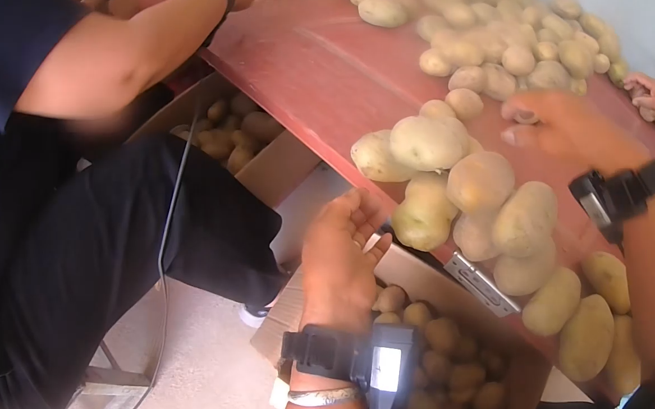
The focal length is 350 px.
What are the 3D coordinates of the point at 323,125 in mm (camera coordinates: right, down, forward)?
(-9, -107, 463)

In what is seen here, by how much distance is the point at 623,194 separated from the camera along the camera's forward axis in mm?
187

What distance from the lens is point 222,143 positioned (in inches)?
26.73

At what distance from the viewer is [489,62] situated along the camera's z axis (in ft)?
1.564

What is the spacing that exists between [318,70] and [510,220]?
0.365m

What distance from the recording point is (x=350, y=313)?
0.818 ft

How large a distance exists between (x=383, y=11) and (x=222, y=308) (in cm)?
69.2

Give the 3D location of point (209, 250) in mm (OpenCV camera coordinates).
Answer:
(-160, 55, 440)

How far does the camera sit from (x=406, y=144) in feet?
1.127

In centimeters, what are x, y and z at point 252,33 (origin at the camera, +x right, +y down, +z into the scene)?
(-15.1, -31.1, 56.5)

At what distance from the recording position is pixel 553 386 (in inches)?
16.27

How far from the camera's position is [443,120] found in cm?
35.5

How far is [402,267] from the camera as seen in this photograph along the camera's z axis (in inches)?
24.64

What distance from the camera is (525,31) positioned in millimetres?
507

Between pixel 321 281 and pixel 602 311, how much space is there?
1.030 ft
